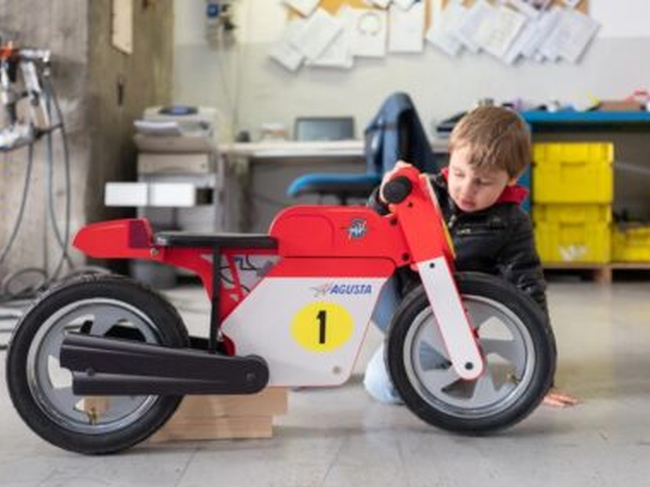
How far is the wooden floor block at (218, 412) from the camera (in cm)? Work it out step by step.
Edge pixels: (148, 441), (287, 390)
True size ≈ 24.4 cm
Size in pixels = √((287 − 148)² + (441 − 390)²) = 148 px
Focal length ≈ 700 px
Distance from the camera = focal length × true size / size in pixels = 700 × 24.4 / 148 = 115.4 cm
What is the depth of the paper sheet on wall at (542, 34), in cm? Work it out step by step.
Edge pixels: (555, 7), (534, 59)
True size ≈ 35.2 cm
Size in pixels = √((555 − 534)² + (59 − 7)²) = 56 px
Distance from the camera = focal length × true size / size in pixels = 700 × 35.2 / 56 = 440.0 cm
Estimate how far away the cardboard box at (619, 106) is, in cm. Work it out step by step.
Edge pixels: (597, 106), (642, 105)
True size ≈ 25.1 cm
Size in pixels = √((642 − 597)² + (106 − 105)²) = 45 px
Distance from the camera = focal length × true size / size in pixels = 700 × 25.1 / 45 = 390.4 cm
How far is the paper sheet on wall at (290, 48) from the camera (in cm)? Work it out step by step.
Edge pixels: (306, 20), (276, 62)
True size ≈ 34.2 cm
Size in pixels = √((306 − 276)² + (62 − 20)²) = 52 px
Distance from the camera = focal length × true size / size in pixels = 700 × 34.2 / 52 = 460.4 cm
